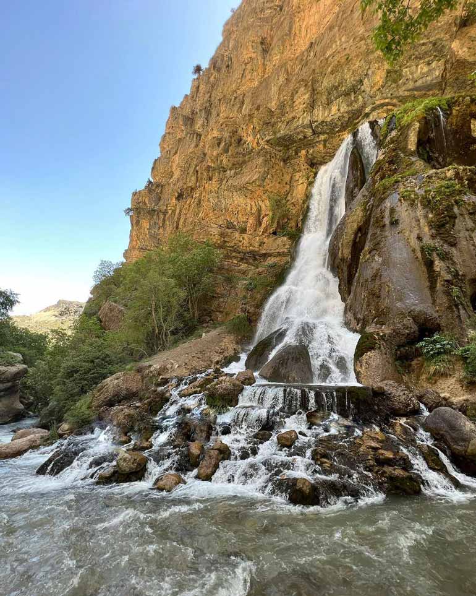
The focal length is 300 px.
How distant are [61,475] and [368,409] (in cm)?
901

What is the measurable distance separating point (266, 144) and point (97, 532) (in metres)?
34.3

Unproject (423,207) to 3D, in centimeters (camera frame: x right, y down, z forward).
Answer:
(833, -408, 1345)

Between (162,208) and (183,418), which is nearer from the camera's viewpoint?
(183,418)

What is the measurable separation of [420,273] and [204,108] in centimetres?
4718

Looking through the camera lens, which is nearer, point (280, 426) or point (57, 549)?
point (57, 549)

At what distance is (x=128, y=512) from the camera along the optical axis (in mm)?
6027

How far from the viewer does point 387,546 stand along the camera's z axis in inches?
188

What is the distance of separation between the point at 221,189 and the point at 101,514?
104 feet

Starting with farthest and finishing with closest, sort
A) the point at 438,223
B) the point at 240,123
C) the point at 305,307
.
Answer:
the point at 240,123
the point at 305,307
the point at 438,223

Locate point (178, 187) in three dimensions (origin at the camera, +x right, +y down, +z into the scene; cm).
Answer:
(-828, -1535, 4162)

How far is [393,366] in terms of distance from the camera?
37.1 ft

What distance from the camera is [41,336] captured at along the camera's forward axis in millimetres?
31016

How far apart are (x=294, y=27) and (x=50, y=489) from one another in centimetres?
5057

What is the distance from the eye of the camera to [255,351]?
16.3 meters

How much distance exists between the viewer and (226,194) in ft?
106

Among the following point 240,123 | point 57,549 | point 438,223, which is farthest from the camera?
point 240,123

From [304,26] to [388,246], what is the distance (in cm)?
3895

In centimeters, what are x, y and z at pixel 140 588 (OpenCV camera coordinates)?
(-131, 390, 404)

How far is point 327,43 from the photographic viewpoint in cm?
3191

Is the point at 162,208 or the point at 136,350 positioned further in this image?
the point at 162,208

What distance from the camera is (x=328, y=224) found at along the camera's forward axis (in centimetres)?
2466

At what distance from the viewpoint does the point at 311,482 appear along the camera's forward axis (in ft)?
21.3
